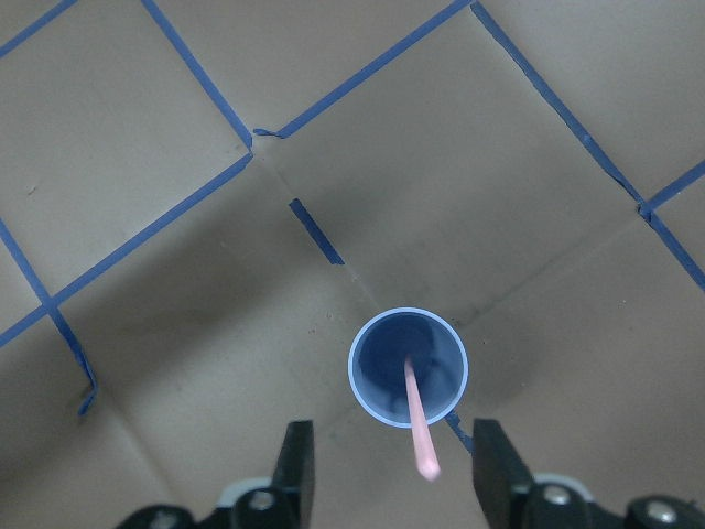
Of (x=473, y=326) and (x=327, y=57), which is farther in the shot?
(x=327, y=57)

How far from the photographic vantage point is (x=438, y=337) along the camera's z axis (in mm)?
381

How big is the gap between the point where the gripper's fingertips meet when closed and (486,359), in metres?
0.292

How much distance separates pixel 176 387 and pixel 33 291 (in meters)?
0.165

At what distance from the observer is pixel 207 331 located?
455mm

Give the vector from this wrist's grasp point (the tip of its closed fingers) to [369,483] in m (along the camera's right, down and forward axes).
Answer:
(-0.001, 0.128, 0.273)

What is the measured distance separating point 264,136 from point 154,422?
0.905ft

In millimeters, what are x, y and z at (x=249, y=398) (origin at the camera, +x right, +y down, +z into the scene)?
(-96, 120, 447)

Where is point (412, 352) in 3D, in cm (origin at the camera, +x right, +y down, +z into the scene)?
(4.6, 7.7, 43.4)

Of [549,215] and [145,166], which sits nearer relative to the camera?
[549,215]

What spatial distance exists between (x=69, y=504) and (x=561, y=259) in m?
0.484

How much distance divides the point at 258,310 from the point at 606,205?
12.44 inches

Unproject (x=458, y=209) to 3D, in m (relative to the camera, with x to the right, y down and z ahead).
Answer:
(0.088, -0.045, 0.447)

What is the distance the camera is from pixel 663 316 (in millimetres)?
425

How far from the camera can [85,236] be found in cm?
47.3

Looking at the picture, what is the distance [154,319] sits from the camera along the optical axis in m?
0.460

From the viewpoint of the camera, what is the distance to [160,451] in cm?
44.9

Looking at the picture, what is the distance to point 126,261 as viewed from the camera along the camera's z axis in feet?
1.533

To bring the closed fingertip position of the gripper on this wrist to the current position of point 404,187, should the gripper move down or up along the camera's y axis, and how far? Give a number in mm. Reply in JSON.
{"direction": "up", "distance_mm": 126}

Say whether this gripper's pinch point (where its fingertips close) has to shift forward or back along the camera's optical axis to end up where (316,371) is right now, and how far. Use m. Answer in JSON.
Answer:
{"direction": "forward", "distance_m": 0.285}

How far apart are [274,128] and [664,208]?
348mm

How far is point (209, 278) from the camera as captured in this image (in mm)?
460

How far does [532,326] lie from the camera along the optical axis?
433mm

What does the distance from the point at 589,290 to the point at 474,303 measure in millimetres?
98

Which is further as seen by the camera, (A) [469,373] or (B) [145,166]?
(B) [145,166]
